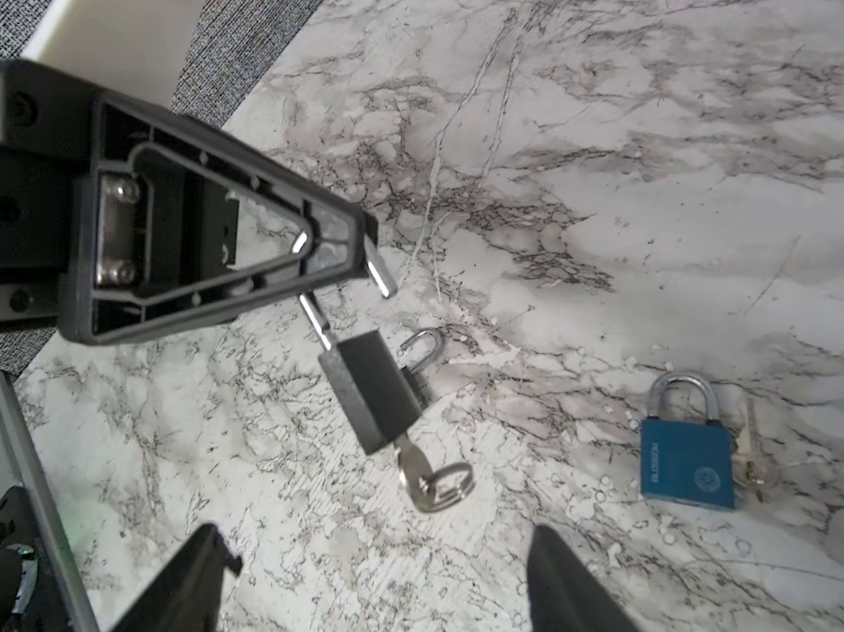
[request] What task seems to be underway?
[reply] Robot arms handling a padlock with a key
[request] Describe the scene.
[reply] A dark robotic gripper reaches in from the left over a white and grey marble-patterned surface, with a dark padlock and its key by its tip. Another lock's shackle shows behind that padlock, and a blue padlock with a key beside it lies to the right. Blurry dark gripper fingers show at the bottom edge.
[request] Can you tell how far the marble table at (681, 162) is from the camera? Answer in a sentence.
[reply] The estimated depth of the marble table at (681, 162) from the camera is 32.2 cm.
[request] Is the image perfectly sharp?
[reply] No, it's somewhat soft
[request] real length of the blue padlock at (684, 454)? Answer in a sentence.
[reply] The longest visible dimension of the blue padlock at (684, 454) is 6.1 cm.
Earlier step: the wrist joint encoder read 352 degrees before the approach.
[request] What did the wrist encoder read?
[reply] 352 degrees
